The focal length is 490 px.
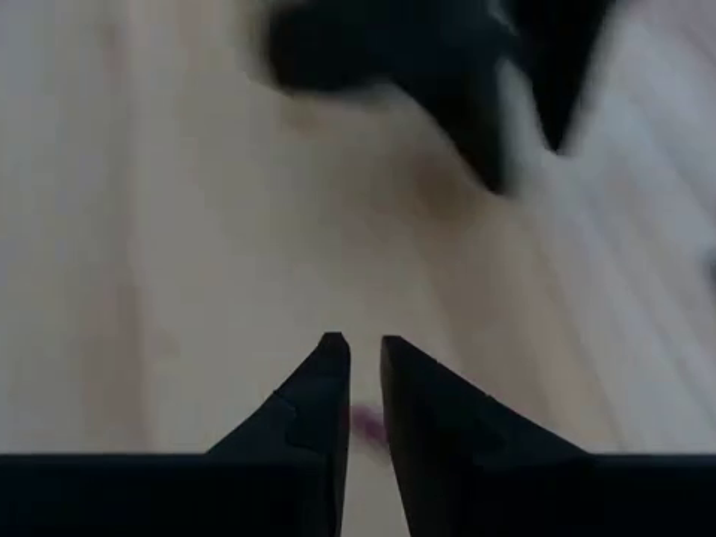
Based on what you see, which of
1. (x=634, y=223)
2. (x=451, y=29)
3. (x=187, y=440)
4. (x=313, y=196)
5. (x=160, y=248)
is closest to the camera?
(x=451, y=29)

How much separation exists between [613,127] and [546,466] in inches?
9.92

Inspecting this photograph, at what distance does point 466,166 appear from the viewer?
8.91 inches

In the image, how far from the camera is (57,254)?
0.570ft

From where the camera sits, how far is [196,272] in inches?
7.09

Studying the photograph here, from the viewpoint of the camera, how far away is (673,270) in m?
0.218

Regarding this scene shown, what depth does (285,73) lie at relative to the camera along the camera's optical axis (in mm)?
142

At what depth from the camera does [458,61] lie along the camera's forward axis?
139 mm

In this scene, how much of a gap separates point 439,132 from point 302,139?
0.065 metres

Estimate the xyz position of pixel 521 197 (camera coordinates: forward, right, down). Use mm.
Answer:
(223, 72, -32)

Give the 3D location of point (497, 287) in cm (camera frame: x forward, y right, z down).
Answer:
(20.0, 5.5, 0.7)

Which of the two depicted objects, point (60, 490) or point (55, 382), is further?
point (55, 382)

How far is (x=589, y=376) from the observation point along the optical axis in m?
0.188

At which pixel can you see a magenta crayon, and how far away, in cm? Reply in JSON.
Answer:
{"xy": [366, 422], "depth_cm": 16.6}

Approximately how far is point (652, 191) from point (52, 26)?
0.978 ft

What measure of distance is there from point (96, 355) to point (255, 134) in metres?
0.114

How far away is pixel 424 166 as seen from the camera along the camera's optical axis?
8.76 inches

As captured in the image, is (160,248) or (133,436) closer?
(133,436)
